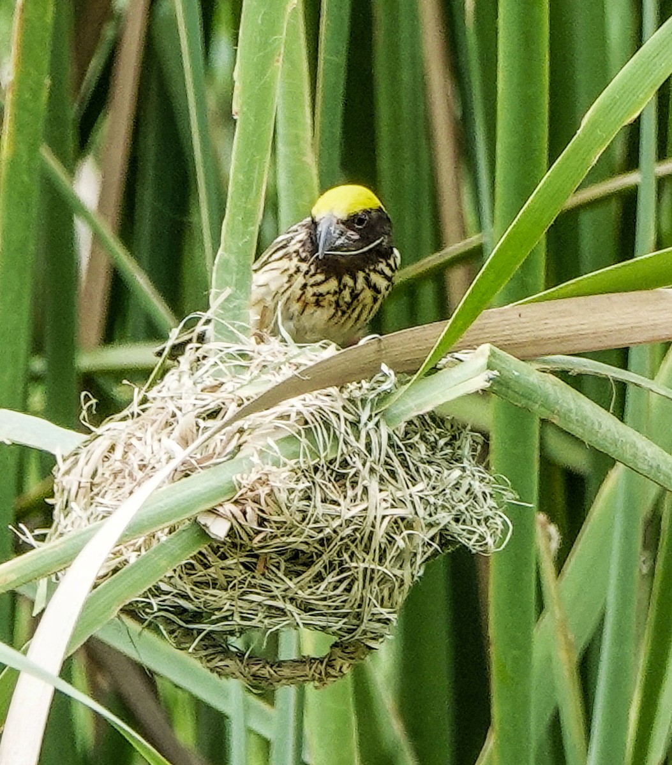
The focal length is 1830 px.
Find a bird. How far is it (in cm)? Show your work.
Position in the image: (325, 271)
Edges: (171, 356), (384, 211)
Span in pixels = sqrt((384 - 171)^2 + (356 - 211)^2) = 258 px
True span: about 6.5 cm
Depth = focal length * true span / span in pixels = 1830 * 6.5 / 258 = 46.1 cm
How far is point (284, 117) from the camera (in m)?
0.36
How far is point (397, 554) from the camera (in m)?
0.33
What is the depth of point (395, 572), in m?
0.33
